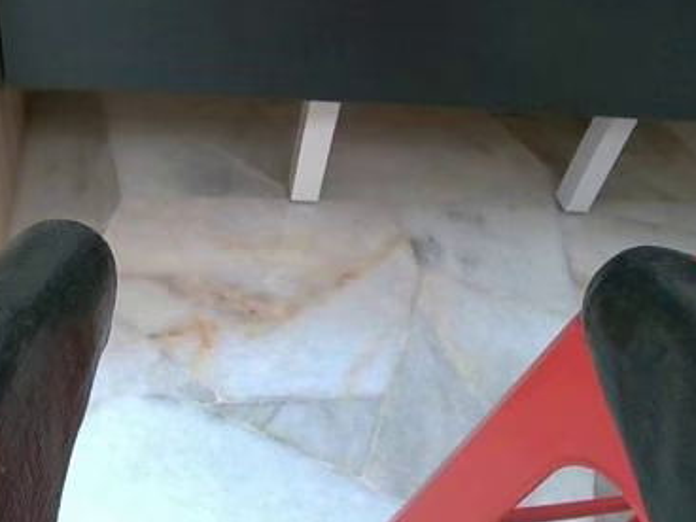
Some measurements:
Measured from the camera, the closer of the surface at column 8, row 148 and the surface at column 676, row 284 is the surface at column 676, row 284.
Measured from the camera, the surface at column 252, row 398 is 79.1 cm away.
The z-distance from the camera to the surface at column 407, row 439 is 79.7 cm.
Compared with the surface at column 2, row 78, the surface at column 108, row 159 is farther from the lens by 31.4 cm.
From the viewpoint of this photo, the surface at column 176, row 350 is 81.3 cm away.
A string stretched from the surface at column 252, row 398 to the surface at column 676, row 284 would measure 72.6 cm.
